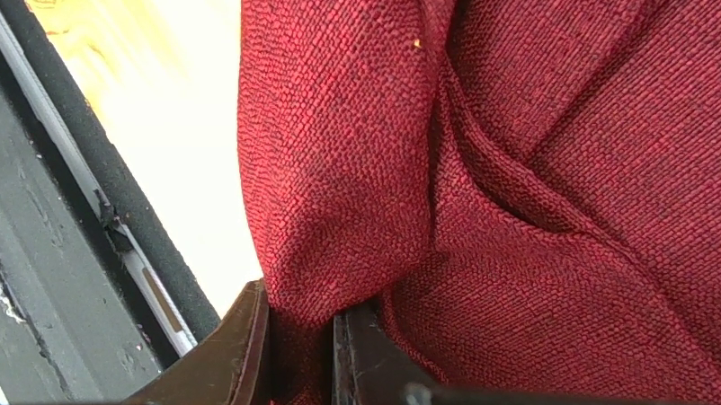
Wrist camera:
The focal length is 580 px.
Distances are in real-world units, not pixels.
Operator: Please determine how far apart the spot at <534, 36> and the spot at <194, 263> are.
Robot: approx. 0.124 m
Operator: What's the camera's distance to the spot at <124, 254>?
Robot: approx. 0.220 m
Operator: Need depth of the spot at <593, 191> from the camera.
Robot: approx. 0.120 m
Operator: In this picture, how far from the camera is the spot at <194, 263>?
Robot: approx. 0.187 m
